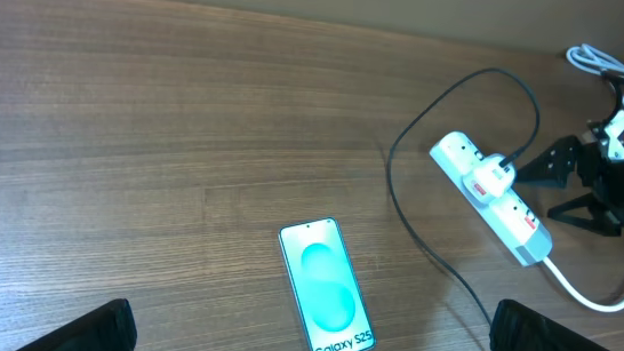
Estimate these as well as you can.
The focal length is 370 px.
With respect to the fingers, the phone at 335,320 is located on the right.
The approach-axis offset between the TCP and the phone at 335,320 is 215 mm.
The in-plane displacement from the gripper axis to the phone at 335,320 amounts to 19 mm right and 221 mm down.
